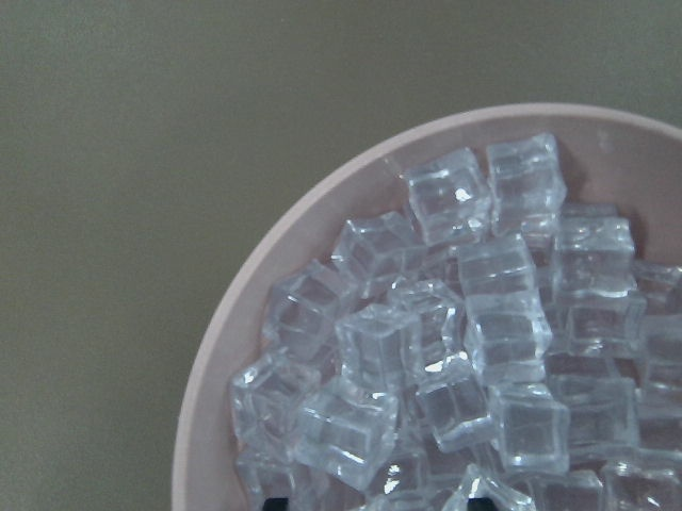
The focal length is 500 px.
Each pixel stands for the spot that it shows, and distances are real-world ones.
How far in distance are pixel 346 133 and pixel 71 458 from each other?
0.619ft

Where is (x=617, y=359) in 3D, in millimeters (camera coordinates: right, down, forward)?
(91, 33, 163)

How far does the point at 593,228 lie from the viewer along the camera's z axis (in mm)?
156

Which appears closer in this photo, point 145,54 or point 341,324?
point 341,324

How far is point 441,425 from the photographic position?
0.520ft

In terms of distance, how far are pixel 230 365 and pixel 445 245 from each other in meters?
0.08

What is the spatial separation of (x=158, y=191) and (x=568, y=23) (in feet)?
0.71

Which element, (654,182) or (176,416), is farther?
(176,416)

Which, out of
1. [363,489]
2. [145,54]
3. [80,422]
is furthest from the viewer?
[145,54]

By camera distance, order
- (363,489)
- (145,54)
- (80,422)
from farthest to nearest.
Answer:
(145,54)
(80,422)
(363,489)

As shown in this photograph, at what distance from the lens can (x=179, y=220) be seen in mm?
227

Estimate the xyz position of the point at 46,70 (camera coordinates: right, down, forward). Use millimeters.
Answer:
(-140, -89, 234)

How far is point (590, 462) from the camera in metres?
0.16

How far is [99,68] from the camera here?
0.772ft

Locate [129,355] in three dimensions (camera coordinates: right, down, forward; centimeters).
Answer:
(-9.3, 4.3, 21.8)

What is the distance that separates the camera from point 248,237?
0.746 ft

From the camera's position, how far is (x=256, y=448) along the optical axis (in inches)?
5.98

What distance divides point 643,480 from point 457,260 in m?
0.09

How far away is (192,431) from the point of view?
0.414 ft

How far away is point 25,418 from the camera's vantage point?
21.3cm

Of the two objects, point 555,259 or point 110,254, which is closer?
point 555,259

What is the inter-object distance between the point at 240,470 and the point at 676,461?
140 mm

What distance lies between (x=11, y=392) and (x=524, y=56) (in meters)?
0.28
